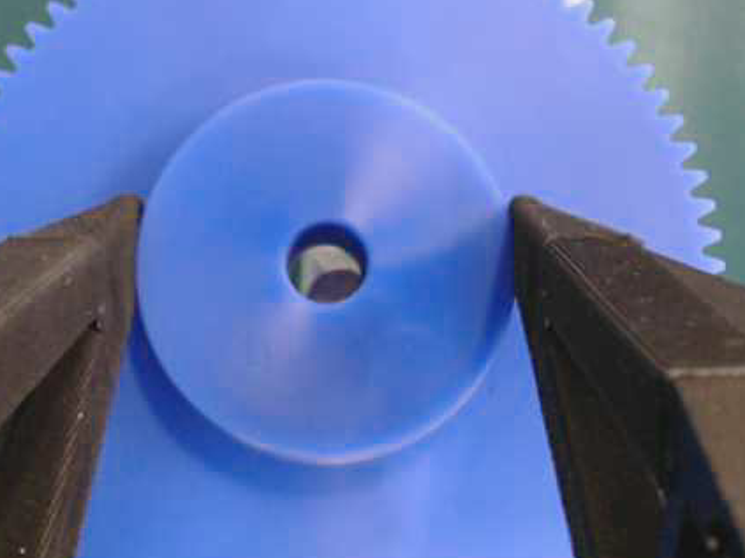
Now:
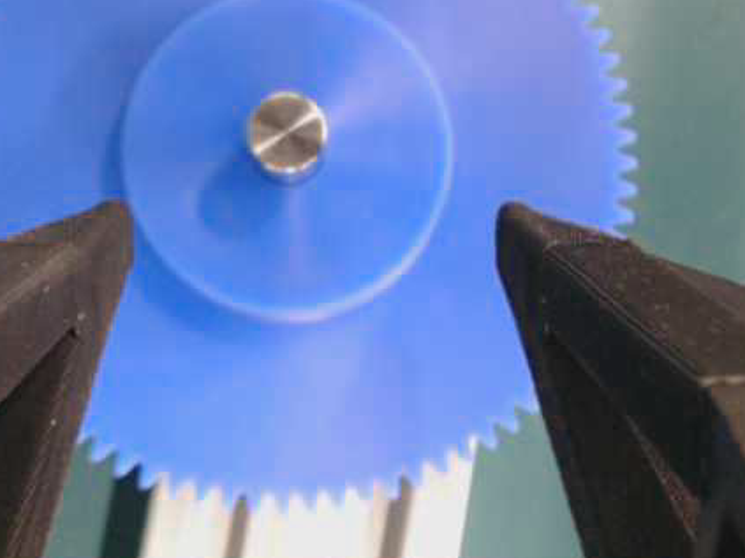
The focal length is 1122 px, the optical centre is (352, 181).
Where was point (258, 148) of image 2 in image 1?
moved
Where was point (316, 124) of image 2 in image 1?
moved
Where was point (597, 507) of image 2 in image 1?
on the gripper
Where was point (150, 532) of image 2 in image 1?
out of view
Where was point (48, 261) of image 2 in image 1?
on the gripper
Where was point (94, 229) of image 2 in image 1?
on the gripper
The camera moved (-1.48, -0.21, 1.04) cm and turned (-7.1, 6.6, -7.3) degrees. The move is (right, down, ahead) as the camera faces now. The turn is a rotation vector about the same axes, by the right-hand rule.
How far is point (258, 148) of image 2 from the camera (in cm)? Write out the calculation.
Same point in image 1: it moved, so can't triangulate
Depth by eye ≈ 14.3 cm
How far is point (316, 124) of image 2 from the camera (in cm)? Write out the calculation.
Same point in image 1: it moved, so can't triangulate
Depth by eye ≈ 14.4 cm
